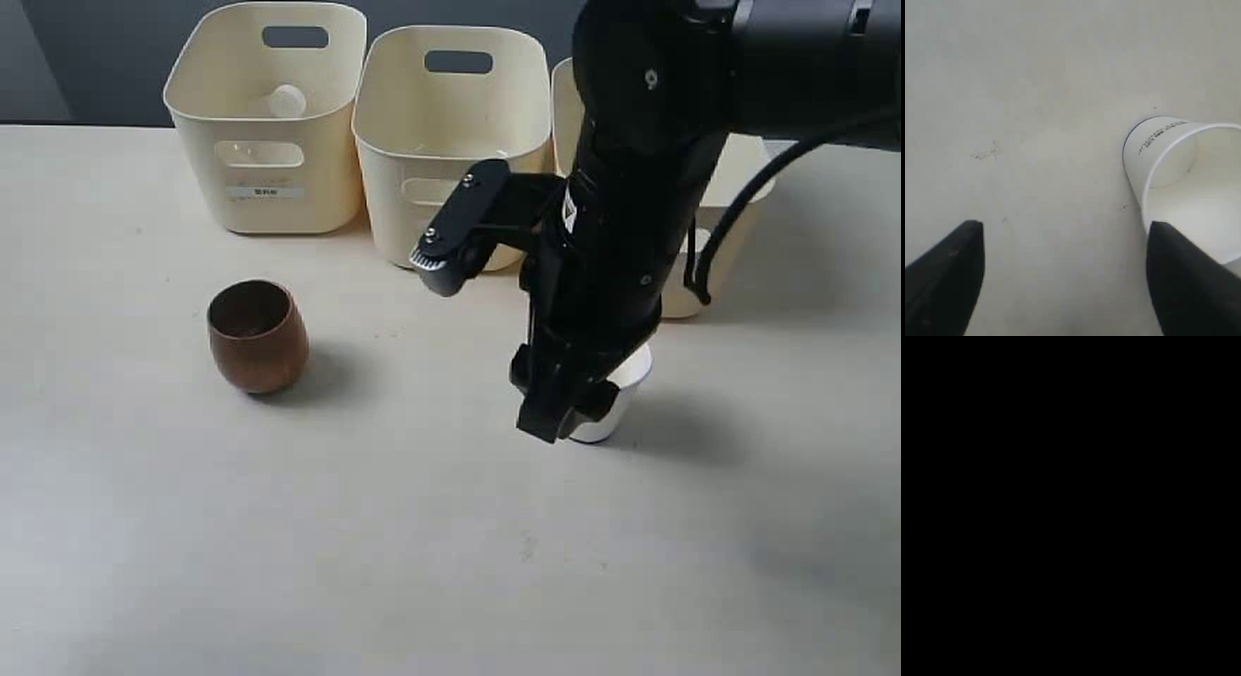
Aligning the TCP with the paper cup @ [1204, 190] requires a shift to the right.
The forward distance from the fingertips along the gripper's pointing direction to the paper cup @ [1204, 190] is 9.6 centimeters.
